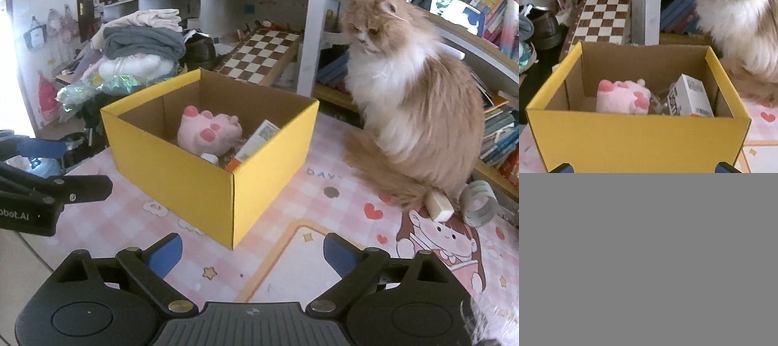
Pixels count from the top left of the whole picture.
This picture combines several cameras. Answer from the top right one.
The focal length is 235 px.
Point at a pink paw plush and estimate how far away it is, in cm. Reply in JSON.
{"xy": [621, 97], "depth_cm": 33.7}
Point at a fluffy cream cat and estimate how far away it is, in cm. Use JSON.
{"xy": [751, 23], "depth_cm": 43.8}
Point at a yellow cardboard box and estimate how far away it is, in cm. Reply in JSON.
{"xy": [638, 140], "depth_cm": 24.1}
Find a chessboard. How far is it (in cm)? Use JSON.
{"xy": [605, 15], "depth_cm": 57.8}
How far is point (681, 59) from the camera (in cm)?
40.7
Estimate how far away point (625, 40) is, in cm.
57.0
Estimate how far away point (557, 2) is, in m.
0.735
